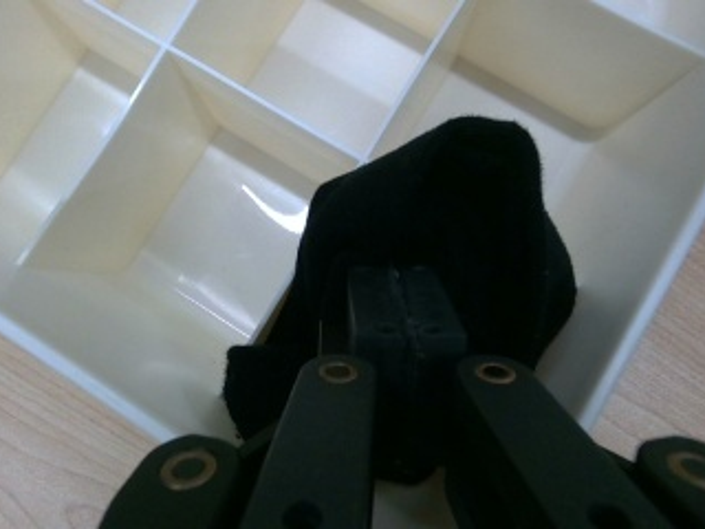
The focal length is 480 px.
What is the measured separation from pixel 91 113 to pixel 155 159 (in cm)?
4.9

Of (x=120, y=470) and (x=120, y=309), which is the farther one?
(x=120, y=470)

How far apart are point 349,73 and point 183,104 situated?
0.059 meters

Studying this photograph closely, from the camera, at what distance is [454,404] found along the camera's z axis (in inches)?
2.89

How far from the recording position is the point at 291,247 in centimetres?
15.9

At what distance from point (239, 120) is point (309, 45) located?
4.5 cm

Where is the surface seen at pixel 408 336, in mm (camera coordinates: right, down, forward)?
(9, 12, 80)

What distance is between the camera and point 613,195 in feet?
0.413

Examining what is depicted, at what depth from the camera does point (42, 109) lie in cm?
16.3

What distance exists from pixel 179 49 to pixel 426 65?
0.063 m

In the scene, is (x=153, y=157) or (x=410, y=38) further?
(x=410, y=38)

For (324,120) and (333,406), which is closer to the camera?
(333,406)

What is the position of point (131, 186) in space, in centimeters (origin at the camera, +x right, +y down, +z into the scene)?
(-6.3, -2.2, 13.4)

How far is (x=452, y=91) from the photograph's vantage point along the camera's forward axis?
164 millimetres

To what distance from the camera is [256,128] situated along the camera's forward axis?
5.48 inches

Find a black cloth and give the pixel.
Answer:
[452, 221]

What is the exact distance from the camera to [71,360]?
0.080 metres

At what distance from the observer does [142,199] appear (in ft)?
0.467
